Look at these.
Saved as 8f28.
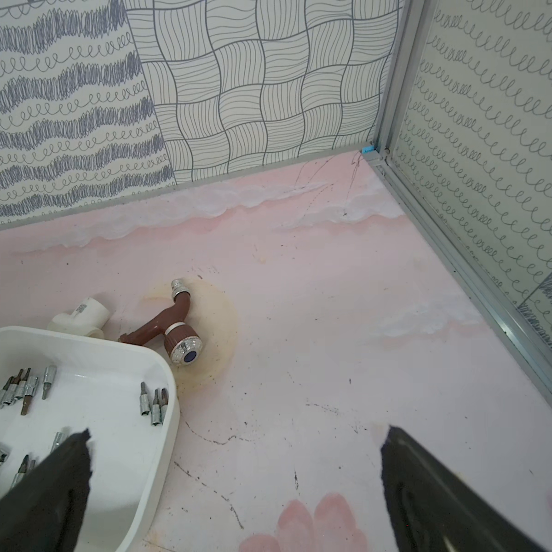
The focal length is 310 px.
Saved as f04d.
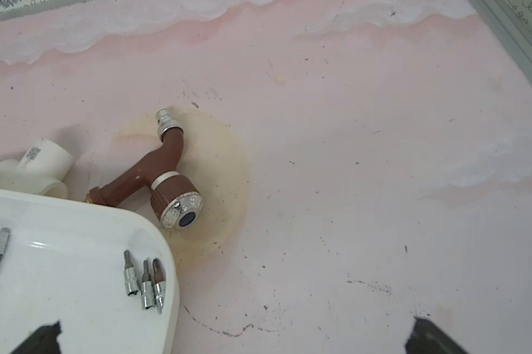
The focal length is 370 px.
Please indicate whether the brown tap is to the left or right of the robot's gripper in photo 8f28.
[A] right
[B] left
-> B
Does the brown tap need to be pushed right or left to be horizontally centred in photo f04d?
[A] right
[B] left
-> A
